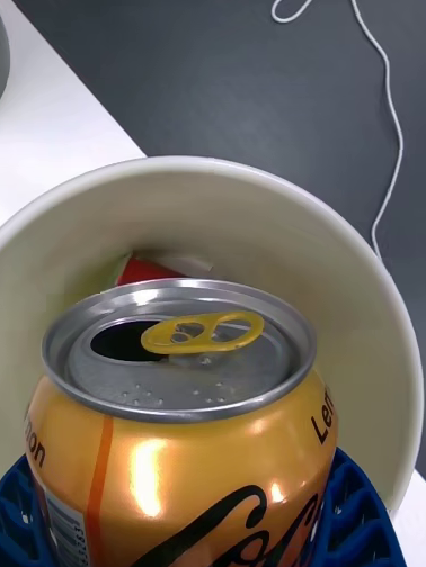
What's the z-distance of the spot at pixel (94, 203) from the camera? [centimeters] Somewhere near 19.7 centimeters.
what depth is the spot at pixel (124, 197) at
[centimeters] Looks like 20.8 centimeters.
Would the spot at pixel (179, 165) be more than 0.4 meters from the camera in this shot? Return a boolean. false
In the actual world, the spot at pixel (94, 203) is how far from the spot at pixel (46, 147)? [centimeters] Approximately 23.2 centimeters.
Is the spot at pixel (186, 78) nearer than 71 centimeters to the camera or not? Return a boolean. true
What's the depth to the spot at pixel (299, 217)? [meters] That's 0.207 meters.
